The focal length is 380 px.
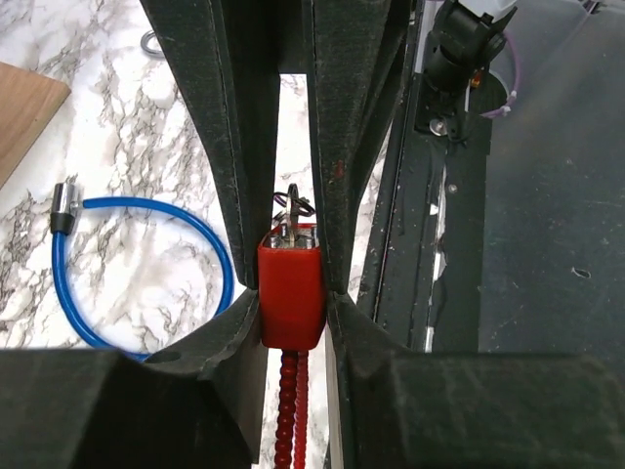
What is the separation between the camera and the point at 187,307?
1.422 ft

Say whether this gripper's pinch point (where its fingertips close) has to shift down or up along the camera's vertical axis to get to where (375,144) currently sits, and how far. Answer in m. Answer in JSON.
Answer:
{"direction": "up", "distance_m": 0.049}

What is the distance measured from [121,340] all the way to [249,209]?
1.270 feet

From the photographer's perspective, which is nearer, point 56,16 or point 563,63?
point 56,16

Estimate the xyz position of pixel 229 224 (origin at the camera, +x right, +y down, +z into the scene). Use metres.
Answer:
(-0.023, -0.004, 0.103)

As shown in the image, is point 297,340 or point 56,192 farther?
point 56,192

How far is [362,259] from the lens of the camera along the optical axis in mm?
476

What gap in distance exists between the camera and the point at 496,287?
0.478 meters

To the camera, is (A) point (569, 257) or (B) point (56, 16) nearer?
(A) point (569, 257)

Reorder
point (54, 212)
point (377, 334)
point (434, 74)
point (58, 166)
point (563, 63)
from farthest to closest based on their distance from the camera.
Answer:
point (563, 63) → point (434, 74) → point (58, 166) → point (54, 212) → point (377, 334)

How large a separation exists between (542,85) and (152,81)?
0.598 metres

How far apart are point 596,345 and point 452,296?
0.187m

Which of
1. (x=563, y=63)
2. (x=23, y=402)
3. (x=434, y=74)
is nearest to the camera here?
(x=23, y=402)

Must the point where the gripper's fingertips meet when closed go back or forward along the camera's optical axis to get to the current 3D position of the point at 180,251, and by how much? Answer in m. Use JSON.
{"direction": "forward", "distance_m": 0.306}

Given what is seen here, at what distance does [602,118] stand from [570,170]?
0.406 ft

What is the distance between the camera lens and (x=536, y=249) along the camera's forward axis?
19.77 inches

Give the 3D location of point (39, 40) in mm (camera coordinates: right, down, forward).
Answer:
(-394, -284, 542)

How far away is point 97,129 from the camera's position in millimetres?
501

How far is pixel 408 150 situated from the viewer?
0.538 meters

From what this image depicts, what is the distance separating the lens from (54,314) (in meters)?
0.416

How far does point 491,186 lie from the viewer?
52.9cm

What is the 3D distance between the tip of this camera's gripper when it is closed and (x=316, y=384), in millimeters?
304

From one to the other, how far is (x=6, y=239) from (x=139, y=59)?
30.1 cm

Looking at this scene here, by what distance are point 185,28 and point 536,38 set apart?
0.752 meters

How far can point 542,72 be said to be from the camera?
0.615 metres

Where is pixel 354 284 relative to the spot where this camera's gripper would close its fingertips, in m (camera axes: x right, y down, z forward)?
(0.053, 0.036, 0.312)

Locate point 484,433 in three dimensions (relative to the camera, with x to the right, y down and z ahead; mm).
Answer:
(13, 15, 30)
